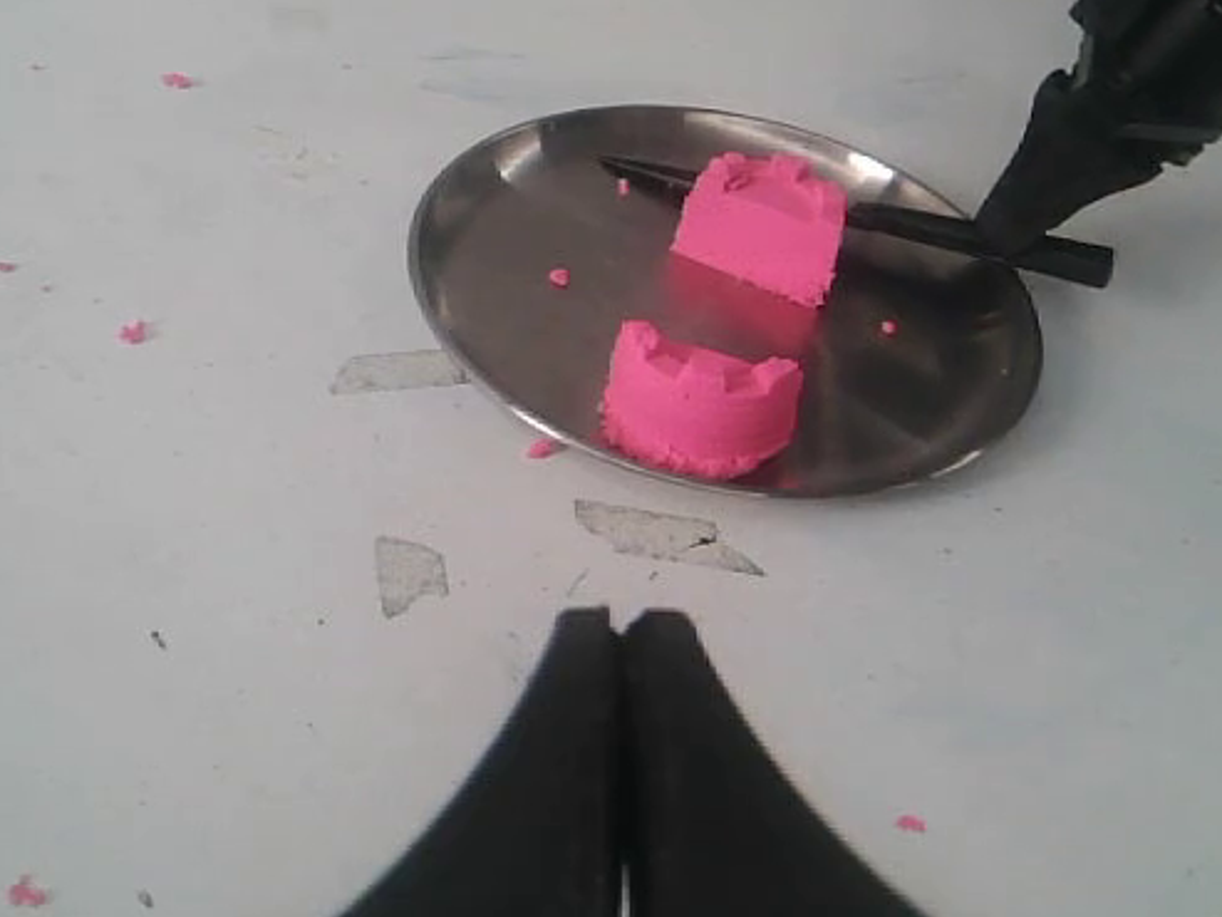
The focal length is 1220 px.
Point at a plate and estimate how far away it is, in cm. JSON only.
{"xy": [920, 353], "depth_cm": 49.5}
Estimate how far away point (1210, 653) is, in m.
0.40
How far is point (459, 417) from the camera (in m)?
0.44
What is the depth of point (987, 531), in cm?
42.8
